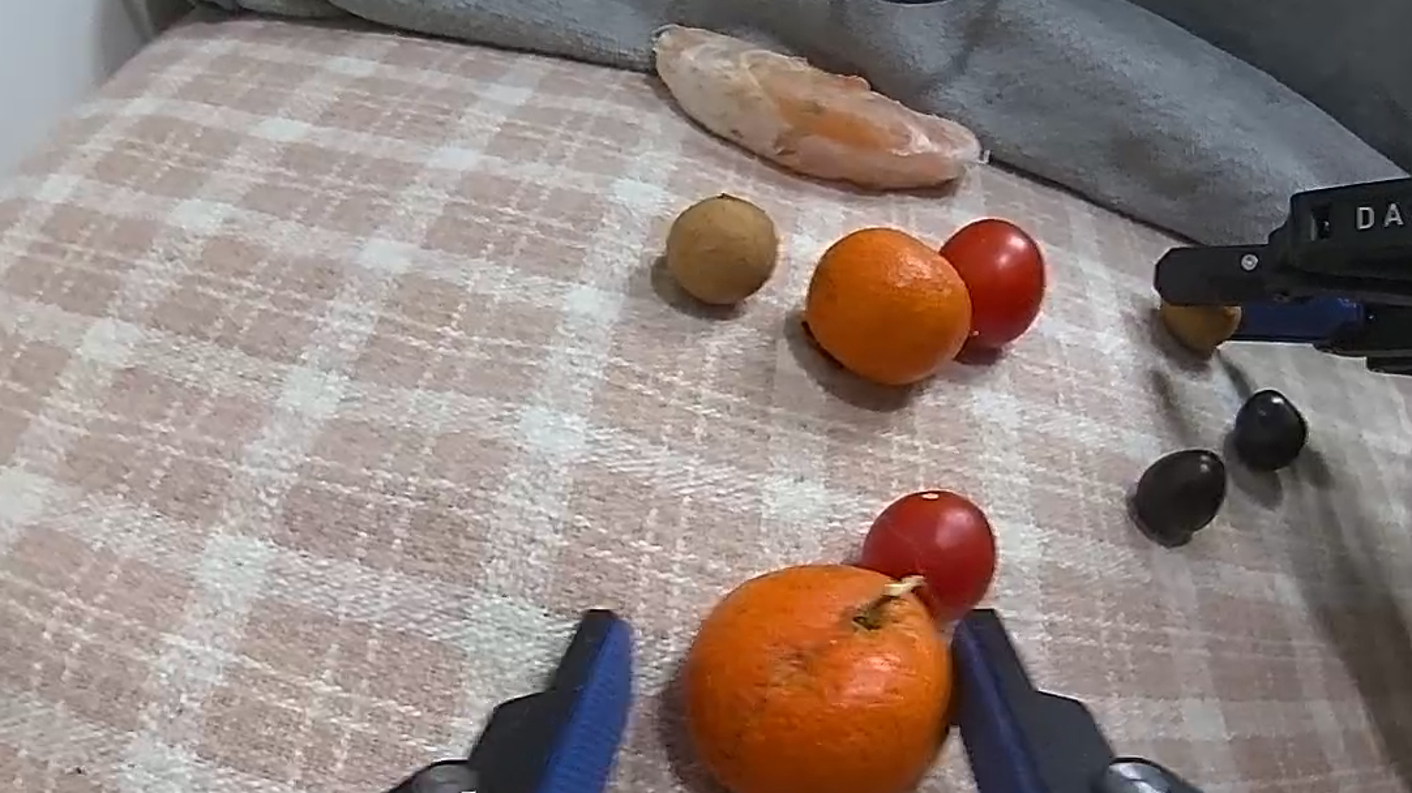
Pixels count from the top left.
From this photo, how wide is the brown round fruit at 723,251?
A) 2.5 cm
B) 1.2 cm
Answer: A
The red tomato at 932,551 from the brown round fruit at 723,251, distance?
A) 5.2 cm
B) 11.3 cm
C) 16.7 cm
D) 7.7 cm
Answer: D
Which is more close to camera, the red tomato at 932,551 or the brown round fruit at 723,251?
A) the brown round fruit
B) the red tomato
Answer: B
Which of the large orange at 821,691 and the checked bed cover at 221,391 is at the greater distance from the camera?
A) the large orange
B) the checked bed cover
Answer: B
